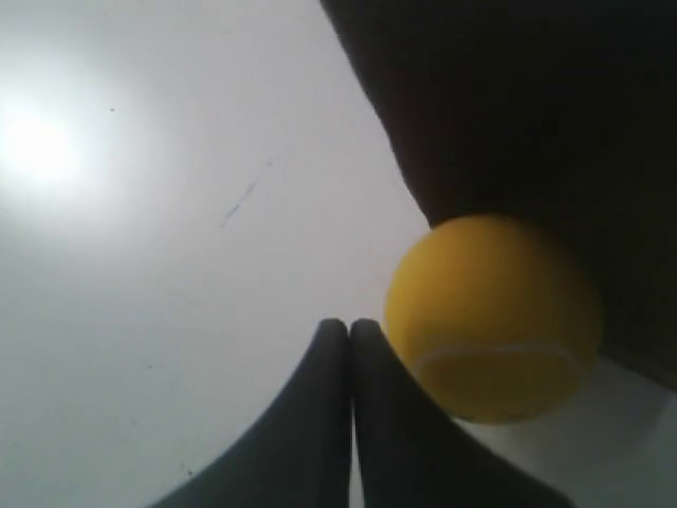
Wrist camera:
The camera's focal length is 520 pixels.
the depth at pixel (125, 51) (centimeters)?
36.5

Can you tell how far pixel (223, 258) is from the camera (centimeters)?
24.0

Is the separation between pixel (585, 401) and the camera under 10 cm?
nope

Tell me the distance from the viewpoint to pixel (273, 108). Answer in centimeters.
28.3

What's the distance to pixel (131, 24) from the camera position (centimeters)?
38.2

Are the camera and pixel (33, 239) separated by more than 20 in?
nope

